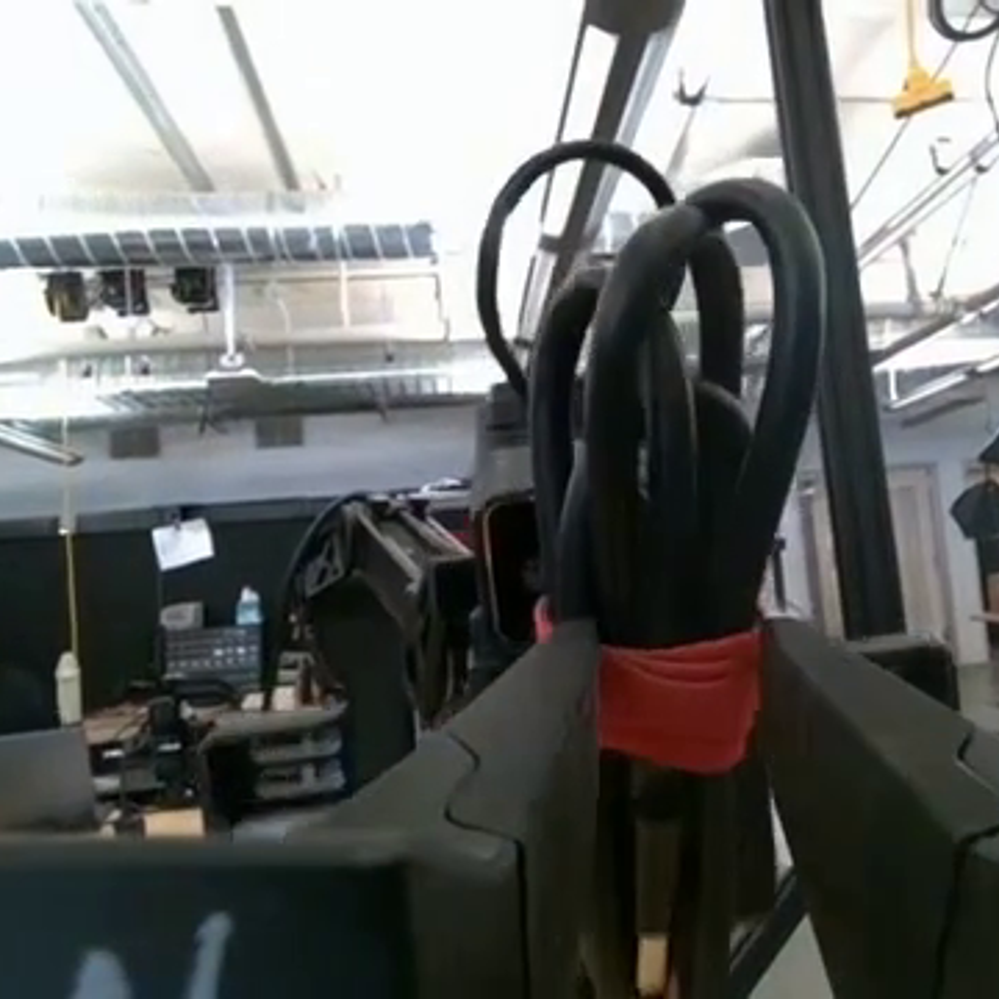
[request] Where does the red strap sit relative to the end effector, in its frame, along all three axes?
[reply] left by 0.001 m, down by 0.002 m and back by 0.003 m
